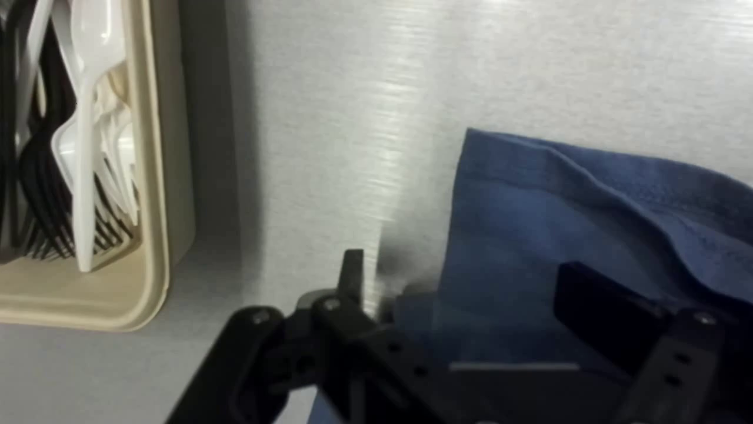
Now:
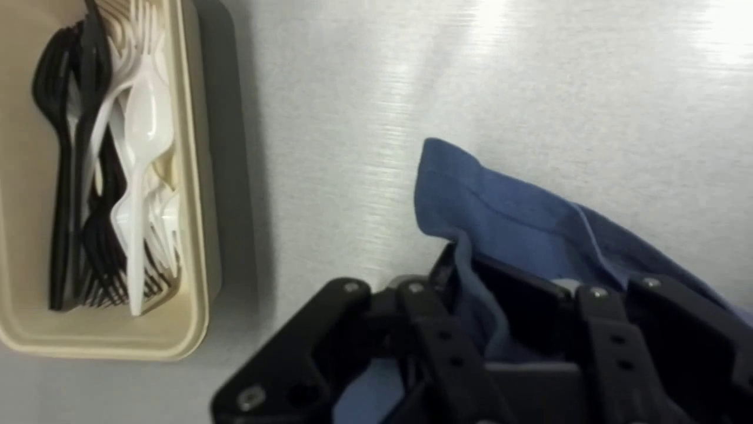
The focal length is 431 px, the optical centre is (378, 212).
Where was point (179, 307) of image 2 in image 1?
[134, 265]
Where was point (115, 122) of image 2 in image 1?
[59, 16]
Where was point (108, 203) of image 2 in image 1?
[51, 126]
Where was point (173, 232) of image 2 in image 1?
[131, 166]
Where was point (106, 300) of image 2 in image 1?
[52, 252]
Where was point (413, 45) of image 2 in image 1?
out of view
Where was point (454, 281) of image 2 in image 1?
on the gripper
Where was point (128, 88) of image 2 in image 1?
out of view
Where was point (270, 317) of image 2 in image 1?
[255, 278]
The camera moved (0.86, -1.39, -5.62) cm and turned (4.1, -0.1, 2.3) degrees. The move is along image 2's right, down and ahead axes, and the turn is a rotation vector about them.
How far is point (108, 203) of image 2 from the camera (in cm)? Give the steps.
Match in image 1: (51, 126)
Lens distortion: small
Corrected for the turn = (51, 126) rotated by (-4.1, 0.1, -2.3) degrees = (53, 171)
Shift in x = 53 - 108 = -55 px
Pixels from centre = 53 - 378 = -325 px
Depth = (focal length × move right - pixels from centre × move ahead) / shift = (431 × 0.86 - (-325) × (-5.62)) / (-55) = (370.66 - 1826.5) / (-55) = -1455.84 / (-55) = 26.5 cm
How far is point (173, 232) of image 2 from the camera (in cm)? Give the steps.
Match in image 1: (131, 166)
Lens distortion: small
Corrected for the turn = (131, 166) rotated by (-4.1, 0.1, -2.3) degrees = (132, 207)
Shift in x = 132 - 173 = -41 px
Pixels from centre = 132 - 378 = -246 px
Depth = (focal length × move right - pixels from centre × move ahead) / shift = (431 × 0.86 - (-246) × (-5.62)) / (-41) = (370.66 - 1382.52) / (-41) = -1011.86 / (-41) = 24.7 cm
